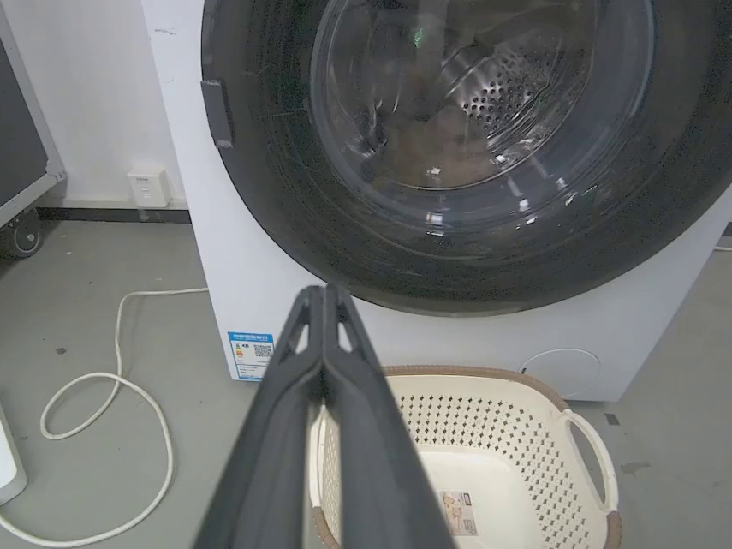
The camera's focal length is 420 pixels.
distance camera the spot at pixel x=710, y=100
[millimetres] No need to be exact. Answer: 364 mm
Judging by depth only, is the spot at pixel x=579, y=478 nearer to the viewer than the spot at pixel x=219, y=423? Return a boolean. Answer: True
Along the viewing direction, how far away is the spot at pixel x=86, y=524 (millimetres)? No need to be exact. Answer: 495 mm
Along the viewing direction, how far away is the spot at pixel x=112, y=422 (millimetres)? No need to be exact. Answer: 616 mm
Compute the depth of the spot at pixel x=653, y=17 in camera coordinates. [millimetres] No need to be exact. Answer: 360 mm
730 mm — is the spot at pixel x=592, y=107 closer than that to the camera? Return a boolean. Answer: True
